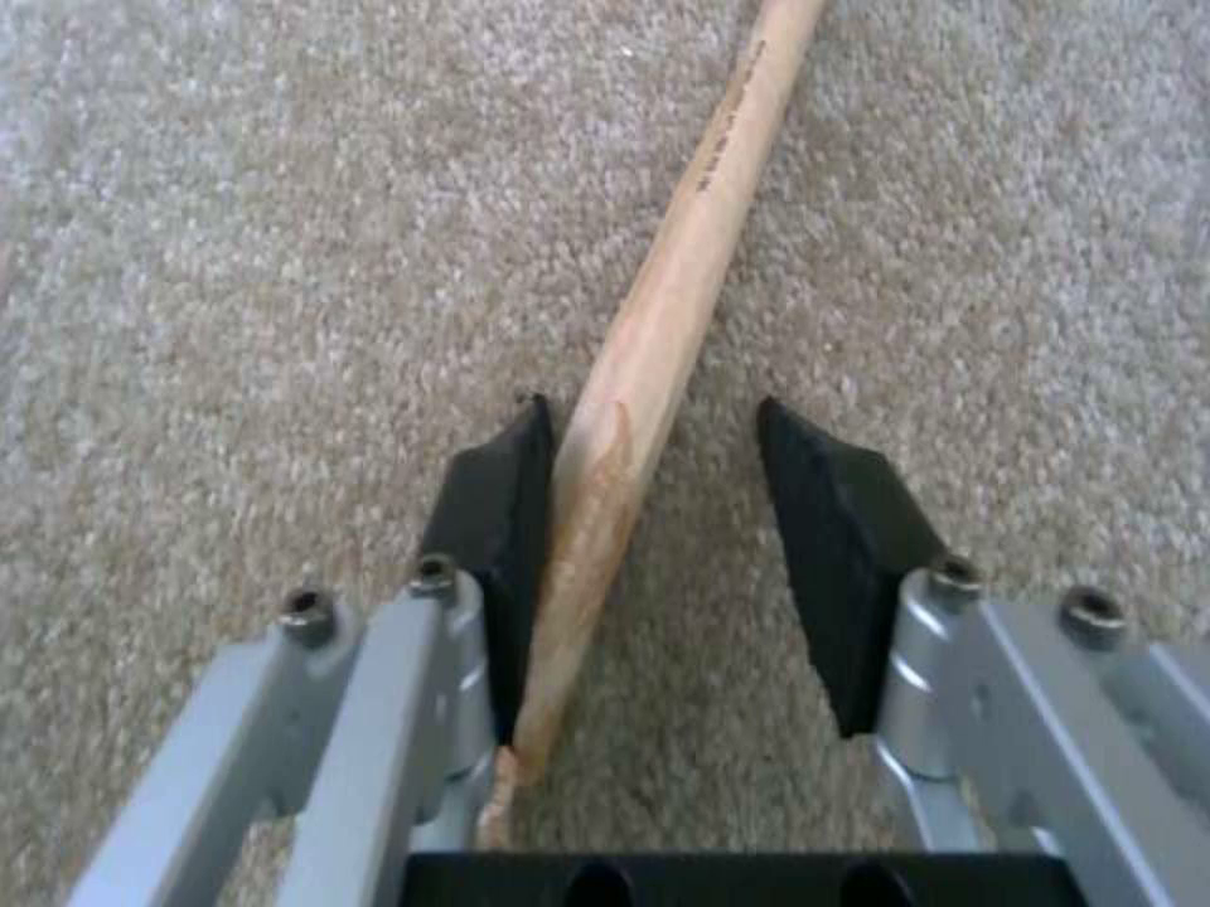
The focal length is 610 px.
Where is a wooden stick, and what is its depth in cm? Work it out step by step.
Location: (706, 214)
Endpoints: (580, 395), (671, 429)
Size in pixels = √((671 - 580)² + (429 - 395)²) = 97 px
Actual size ≈ 2.1 cm
Depth = focal length × actual size / size in pixels = 610 × 2.1 / 97 = 13.2 cm
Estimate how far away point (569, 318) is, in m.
0.160
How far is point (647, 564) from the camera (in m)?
0.143
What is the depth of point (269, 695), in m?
0.070
